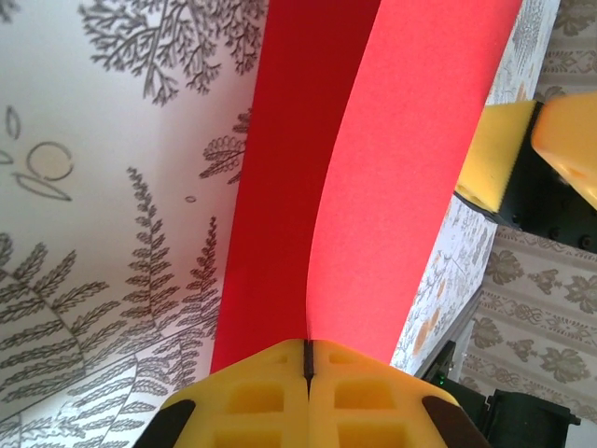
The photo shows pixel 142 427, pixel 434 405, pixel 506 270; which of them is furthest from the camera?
pixel 506 270

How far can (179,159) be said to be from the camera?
0.295 feet

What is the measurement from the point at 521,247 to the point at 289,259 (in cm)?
66.1

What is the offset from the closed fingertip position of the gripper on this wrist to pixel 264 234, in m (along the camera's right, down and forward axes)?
(-0.012, -0.031, 0.010)

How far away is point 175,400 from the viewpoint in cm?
6.3

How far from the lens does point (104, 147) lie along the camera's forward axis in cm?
7.5

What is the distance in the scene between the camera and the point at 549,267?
0.61 m

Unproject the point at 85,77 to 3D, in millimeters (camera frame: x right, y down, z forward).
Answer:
(-41, -28, 68)

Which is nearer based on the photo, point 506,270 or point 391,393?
point 391,393

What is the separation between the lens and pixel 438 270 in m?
0.35

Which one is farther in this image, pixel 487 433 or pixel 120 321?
pixel 487 433

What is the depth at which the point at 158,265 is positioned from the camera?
0.305 feet

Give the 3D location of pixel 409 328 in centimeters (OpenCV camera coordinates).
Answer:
(9.4, 9.0, 31.6)

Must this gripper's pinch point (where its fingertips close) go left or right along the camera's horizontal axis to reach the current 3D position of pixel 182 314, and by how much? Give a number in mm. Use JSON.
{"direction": "left", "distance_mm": 36}

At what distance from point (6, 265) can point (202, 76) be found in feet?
0.19

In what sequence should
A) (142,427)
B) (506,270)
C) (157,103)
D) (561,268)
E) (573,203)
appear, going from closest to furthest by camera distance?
1. (157,103)
2. (142,427)
3. (573,203)
4. (561,268)
5. (506,270)

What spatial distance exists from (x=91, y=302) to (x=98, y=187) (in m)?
0.03

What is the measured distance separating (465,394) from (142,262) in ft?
1.49

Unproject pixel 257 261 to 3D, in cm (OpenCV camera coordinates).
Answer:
(-1.3, 1.1, 10.6)

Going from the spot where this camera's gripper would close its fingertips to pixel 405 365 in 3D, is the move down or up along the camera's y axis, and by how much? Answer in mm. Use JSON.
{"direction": "down", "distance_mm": 100}

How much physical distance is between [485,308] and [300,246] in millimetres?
705

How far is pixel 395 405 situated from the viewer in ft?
0.20

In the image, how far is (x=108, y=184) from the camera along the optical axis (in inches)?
3.05

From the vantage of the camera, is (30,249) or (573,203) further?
(573,203)

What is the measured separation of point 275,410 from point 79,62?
7.6cm

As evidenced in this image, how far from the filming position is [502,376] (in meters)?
0.69

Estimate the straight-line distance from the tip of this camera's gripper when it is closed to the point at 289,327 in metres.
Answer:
0.01
